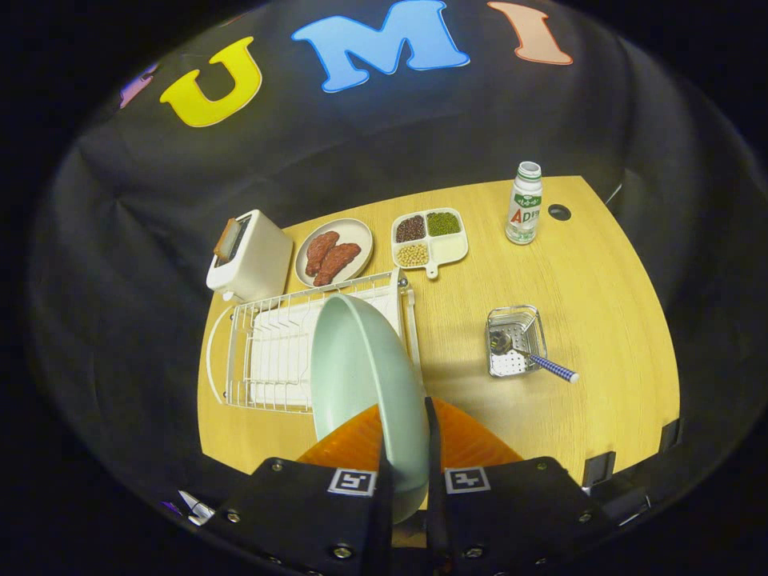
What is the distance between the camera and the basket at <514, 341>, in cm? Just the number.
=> 39.8
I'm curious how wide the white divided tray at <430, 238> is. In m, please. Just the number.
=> 0.159
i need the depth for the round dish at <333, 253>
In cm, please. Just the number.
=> 57.5
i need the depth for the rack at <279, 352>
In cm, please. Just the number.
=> 49.7
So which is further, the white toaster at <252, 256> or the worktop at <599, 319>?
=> white toaster
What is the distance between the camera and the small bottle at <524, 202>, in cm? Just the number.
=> 38.1
